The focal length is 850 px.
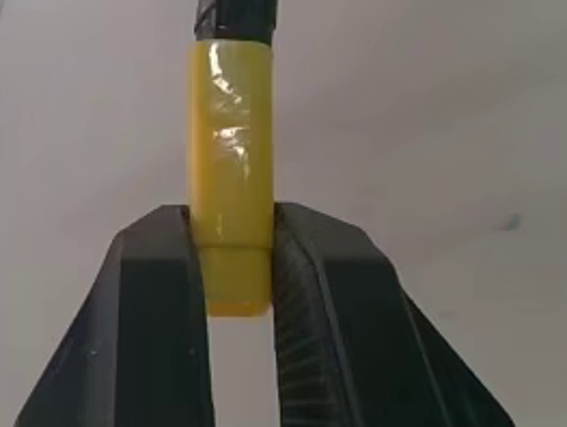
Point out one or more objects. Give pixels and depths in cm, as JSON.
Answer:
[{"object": "cap", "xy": [229, 158], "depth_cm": 10.2}]

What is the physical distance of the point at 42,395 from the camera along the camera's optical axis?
69mm

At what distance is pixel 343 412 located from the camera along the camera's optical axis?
0.067 meters

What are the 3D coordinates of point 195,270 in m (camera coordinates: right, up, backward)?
(-0.008, -0.005, -0.080)

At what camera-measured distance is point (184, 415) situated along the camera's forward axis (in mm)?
64

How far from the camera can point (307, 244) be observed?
85 mm

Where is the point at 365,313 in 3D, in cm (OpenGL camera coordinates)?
(0.7, -0.8, -7.5)

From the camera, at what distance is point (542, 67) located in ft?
0.641

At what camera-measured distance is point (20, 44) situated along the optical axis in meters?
0.349

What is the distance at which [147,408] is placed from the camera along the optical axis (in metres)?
0.064

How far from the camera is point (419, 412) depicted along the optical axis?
0.224 ft
